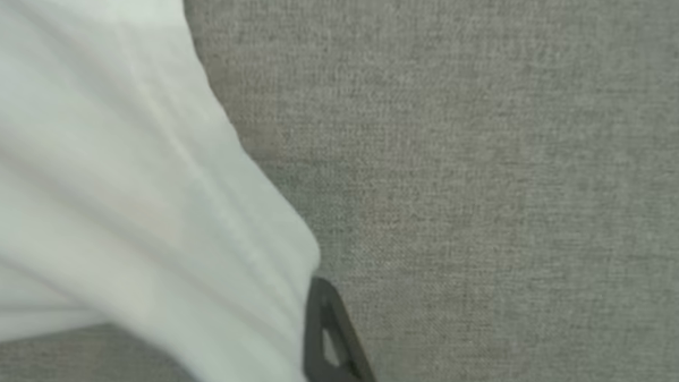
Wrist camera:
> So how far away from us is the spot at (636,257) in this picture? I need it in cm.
Roughly 16.5 cm from the viewpoint.
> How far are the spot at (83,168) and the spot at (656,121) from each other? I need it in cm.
Close to 14.8 cm.
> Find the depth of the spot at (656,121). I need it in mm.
160 mm, roughly.
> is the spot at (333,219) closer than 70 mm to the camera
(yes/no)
No.
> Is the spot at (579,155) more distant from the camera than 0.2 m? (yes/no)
No.
